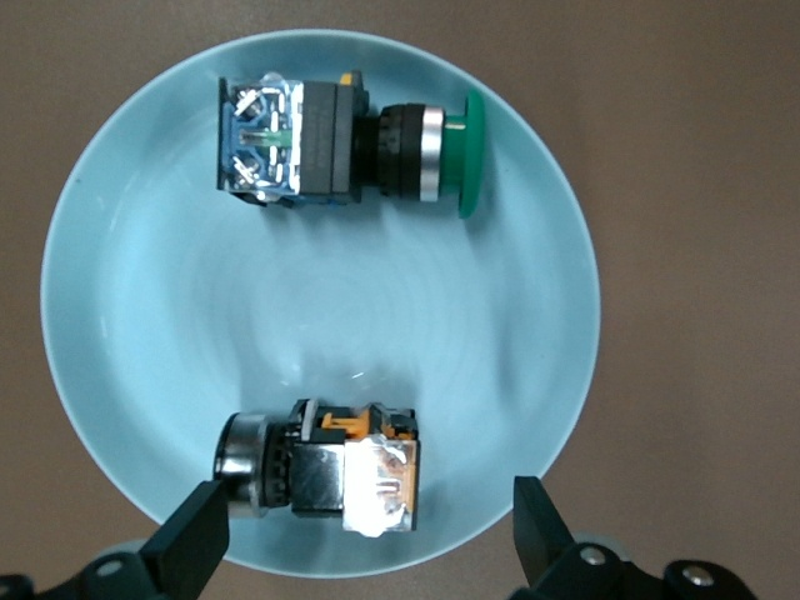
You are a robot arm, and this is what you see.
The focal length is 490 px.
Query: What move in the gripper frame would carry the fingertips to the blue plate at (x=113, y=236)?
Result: 0.092 meters to the left, 0.086 meters up, 0.012 meters forward
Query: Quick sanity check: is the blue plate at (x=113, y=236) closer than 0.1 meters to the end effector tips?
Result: nope
